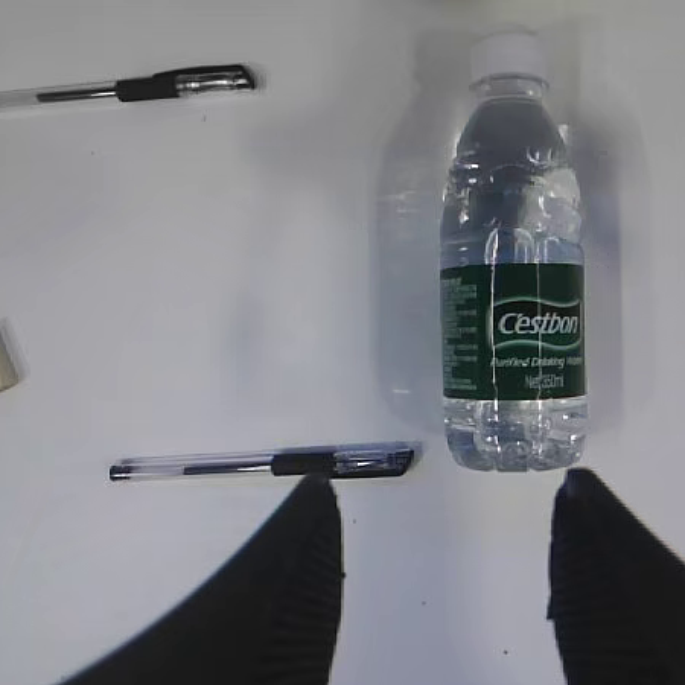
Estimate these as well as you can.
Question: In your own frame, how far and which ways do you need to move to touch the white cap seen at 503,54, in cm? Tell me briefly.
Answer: 3.0cm to the right, 5.2cm up and 22.2cm forward, gripper frame.

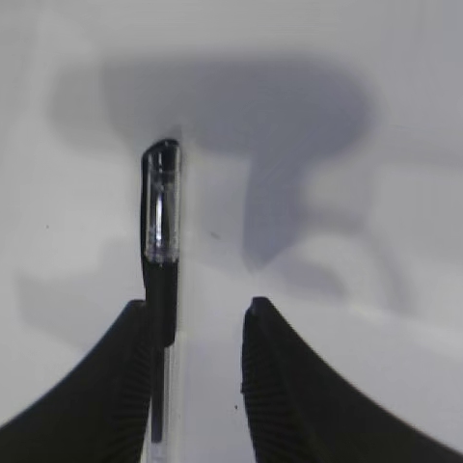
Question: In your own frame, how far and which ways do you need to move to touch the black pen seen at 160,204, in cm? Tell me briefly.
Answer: 0.9cm to the left, 1.7cm up and 3.0cm forward, gripper frame.

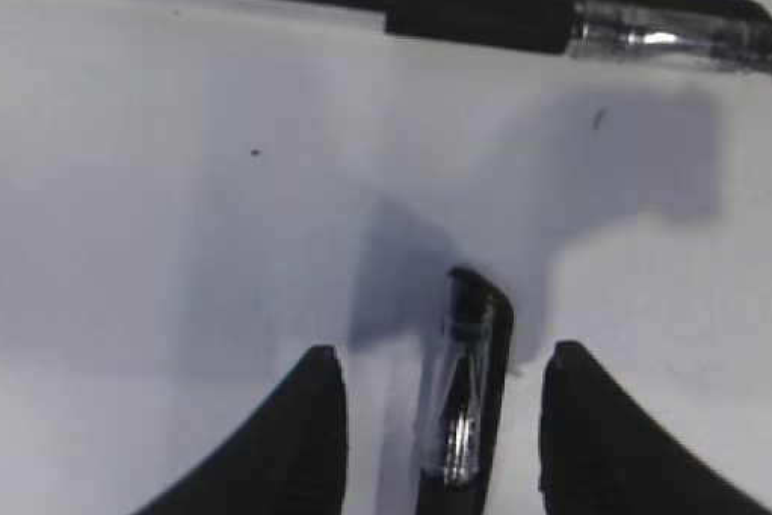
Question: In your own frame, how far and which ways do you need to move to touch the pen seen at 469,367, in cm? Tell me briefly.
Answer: 0.5cm to the right, 0.5cm down and 0.6cm forward, gripper frame.

